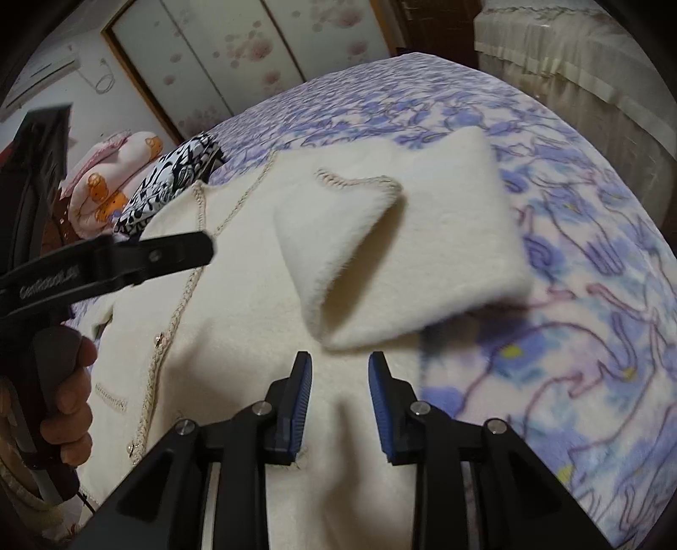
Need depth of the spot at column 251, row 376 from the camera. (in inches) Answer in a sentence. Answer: As far as I can tell, the spot at column 251, row 376 is 7.3 in from the camera.
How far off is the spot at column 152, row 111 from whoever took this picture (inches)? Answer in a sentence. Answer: The camera is separated from the spot at column 152, row 111 by 59.1 in.
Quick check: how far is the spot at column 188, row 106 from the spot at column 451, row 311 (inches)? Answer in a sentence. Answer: The estimated distance from the spot at column 451, row 311 to the spot at column 188, row 106 is 105.2 in.
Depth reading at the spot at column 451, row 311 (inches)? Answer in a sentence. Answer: The z-distance from the camera to the spot at column 451, row 311 is 5.2 in.
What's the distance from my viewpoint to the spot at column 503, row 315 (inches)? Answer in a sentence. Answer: Seen from the camera, the spot at column 503, row 315 lies at a depth of 5.9 in.
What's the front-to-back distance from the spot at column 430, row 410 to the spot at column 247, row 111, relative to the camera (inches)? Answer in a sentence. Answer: The spot at column 247, row 111 is farther from the camera than the spot at column 430, row 410 by 41.6 in.
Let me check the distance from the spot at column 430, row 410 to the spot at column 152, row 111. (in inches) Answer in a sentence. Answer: Measured point to point, the spot at column 430, row 410 and the spot at column 152, row 111 are 113.3 in apart.
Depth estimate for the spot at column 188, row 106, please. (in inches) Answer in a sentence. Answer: The camera's distance to the spot at column 188, row 106 comes out to 63.3 in.
